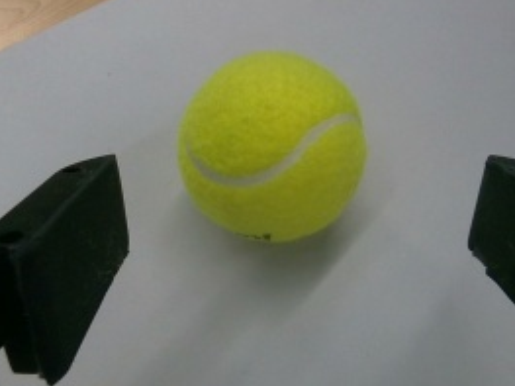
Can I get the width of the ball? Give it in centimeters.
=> approx. 6.0 cm
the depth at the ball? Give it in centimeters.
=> approx. 12.2 cm
